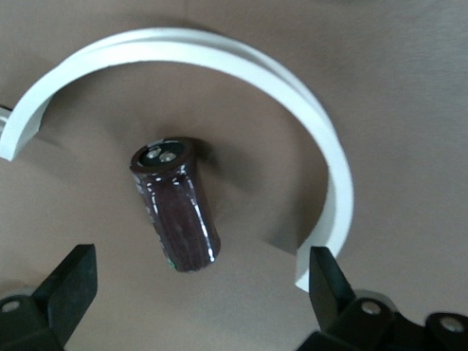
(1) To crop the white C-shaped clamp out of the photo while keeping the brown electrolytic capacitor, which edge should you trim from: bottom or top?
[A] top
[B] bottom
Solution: [A] top
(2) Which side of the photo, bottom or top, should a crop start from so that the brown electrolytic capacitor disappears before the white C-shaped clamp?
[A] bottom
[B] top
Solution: [A] bottom
